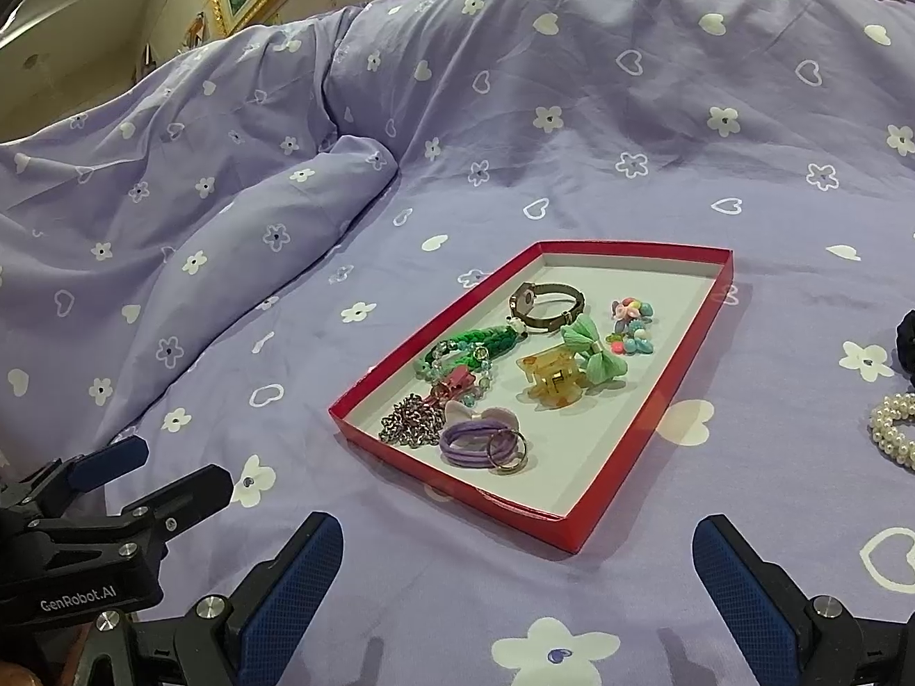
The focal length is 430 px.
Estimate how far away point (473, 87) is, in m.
0.54
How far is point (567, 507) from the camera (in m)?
0.21
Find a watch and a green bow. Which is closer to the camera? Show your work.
Watch: at (523, 300), depth ~ 36.8 cm
Green bow: at (603, 366), depth ~ 26.4 cm
Depths: 26.4 < 36.8
Answer: green bow
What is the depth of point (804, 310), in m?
0.27
